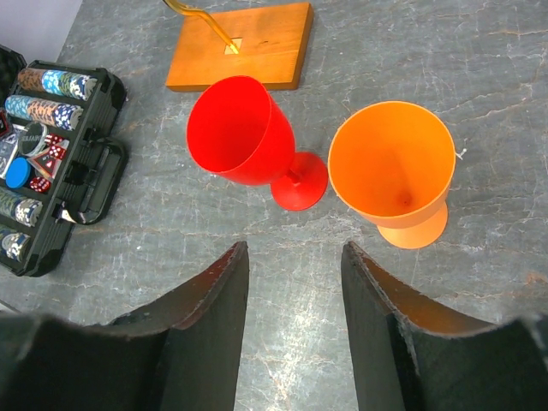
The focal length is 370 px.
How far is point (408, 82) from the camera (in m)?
0.431
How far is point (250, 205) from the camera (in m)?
0.470
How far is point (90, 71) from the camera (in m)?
0.577
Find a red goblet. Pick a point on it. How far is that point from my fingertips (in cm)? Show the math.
Where the fingertips would meet: pixel (294, 248), depth ≈ 15.0 cm
Red goblet: pixel (241, 141), depth ≈ 36.0 cm
Forward = object depth - fingertip depth = 36.0 - 15.0 = 21.0 cm
Right of the fingertips ≈ -5.5 cm
Down from the fingertips ≈ -8.0 cm
Distance = sqrt(forward^2 + right^2 + down^2) = sqrt(21.0^2 + (-5.5)^2 + (-8.0)^2) = 23.1 cm
